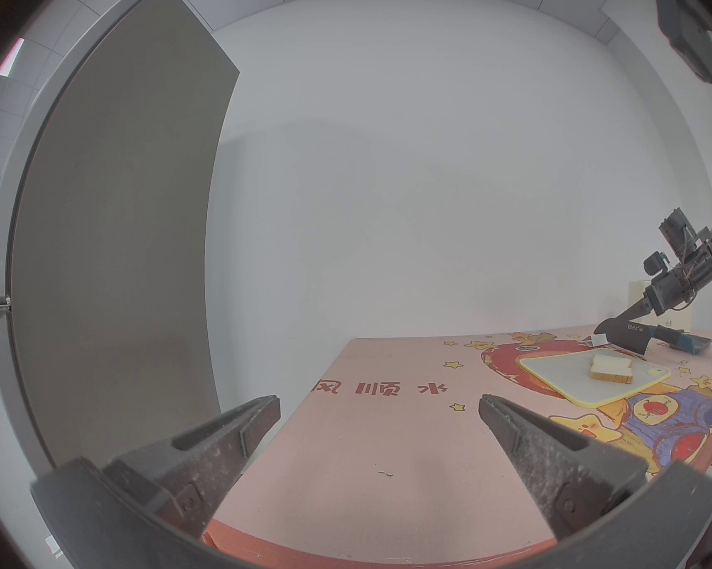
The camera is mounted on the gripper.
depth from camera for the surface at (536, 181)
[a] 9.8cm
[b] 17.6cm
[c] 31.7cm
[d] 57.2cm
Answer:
[d] 57.2cm
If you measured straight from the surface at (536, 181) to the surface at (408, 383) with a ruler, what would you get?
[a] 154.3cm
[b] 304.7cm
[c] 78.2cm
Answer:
[c] 78.2cm
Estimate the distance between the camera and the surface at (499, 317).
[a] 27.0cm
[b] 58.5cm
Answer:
[b] 58.5cm
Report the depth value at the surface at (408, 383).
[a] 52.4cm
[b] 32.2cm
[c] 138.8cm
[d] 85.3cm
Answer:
[b] 32.2cm
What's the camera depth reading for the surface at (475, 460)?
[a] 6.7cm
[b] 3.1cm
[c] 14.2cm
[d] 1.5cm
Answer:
[c] 14.2cm
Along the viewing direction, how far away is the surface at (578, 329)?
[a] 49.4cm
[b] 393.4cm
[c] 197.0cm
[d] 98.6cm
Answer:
[a] 49.4cm
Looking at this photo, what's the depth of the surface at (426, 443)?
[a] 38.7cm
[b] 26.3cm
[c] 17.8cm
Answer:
[c] 17.8cm
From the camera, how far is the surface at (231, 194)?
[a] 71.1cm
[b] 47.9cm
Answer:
[a] 71.1cm
